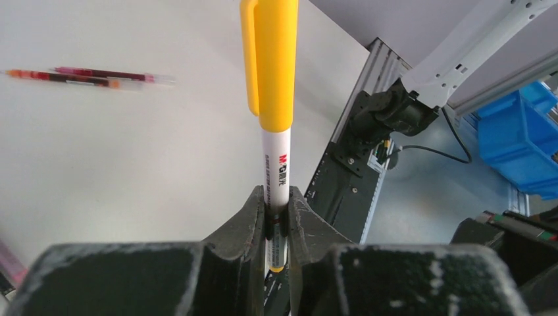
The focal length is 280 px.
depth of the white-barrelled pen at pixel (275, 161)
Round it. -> 0.10m
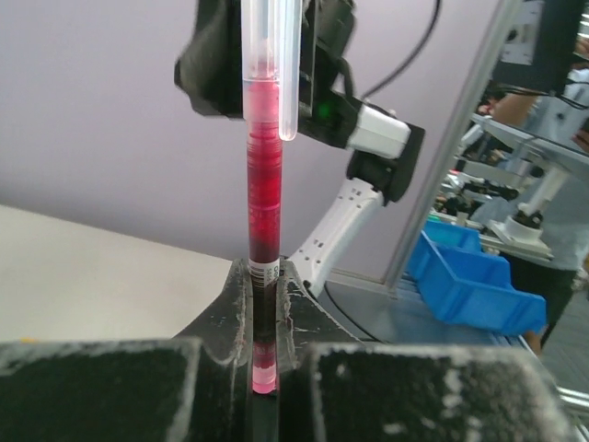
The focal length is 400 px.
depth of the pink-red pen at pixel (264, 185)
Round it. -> 0.11m
